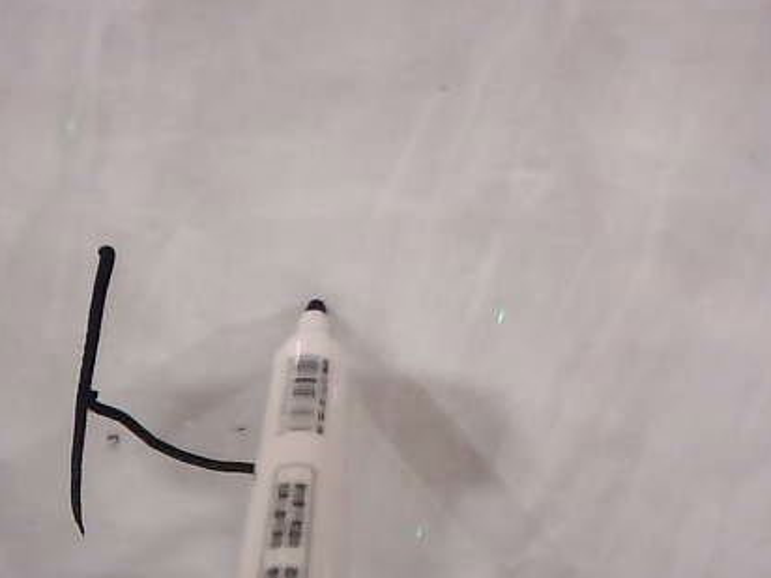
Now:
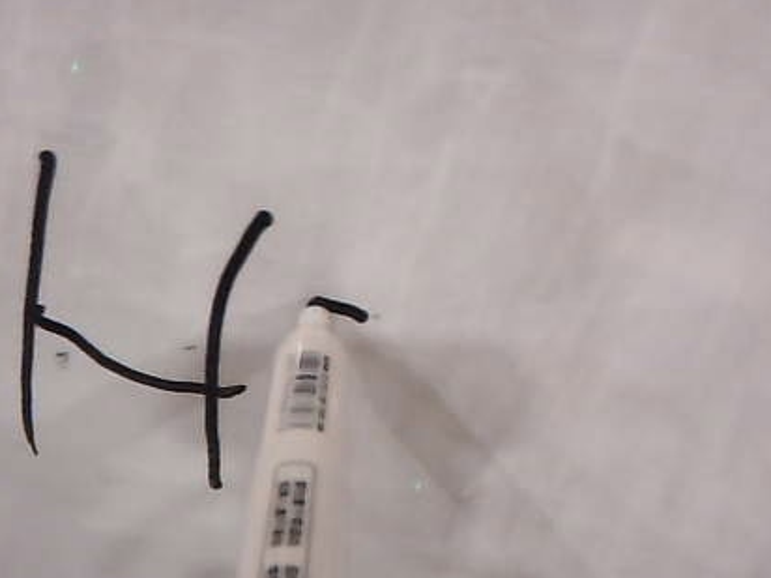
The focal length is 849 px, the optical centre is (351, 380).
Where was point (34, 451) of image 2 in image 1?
[81, 531]
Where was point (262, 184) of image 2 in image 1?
[315, 275]
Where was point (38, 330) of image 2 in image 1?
[90, 414]
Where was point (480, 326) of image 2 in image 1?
[526, 407]
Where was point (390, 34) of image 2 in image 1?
[442, 138]
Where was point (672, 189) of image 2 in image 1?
[711, 279]
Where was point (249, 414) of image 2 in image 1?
hidden
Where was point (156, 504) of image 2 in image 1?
out of view
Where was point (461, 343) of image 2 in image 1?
[507, 423]
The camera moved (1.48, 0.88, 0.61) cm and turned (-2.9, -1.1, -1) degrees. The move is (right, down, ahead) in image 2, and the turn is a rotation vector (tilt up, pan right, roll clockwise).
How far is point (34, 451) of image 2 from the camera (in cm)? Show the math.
Match in image 1: (81, 531)
Lens distortion: small
With the camera's turn undone = (81, 531) rotated by (2.9, 1.1, 1) degrees = (99, 482)
Parallax in x = 99 − 34 = 65 px
Pixels from centre = 99 − 351 = -252 px
Depth = (focal length × move right − pixels from centre × move ahead) ÷ parallax = (849 × 1.48 − (-252) × 0.61) ÷ 65 = (1256.52 − (-153.72)) ÷ 65 = 1410.24 ÷ 65 = 21.7 cm
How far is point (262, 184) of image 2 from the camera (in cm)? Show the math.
Match in image 1: (315, 275)
Lens distortion: small
With the camera's turn undone = (315, 275) rotated by (2.9, 1.1, 1) degrees = (333, 231)
Parallax in x = 333 − 262 = 71 px
Pixels from centre = 333 − 351 = -18 px
Depth = (focal length × move right − pixels from centre × move ahead) ÷ parallax = (849 × 1.48 − (-18) × 0.61) ÷ 71 = (1256.52 − (-10.98)) ÷ 71 = 1267.5 ÷ 71 = 17.9 cm
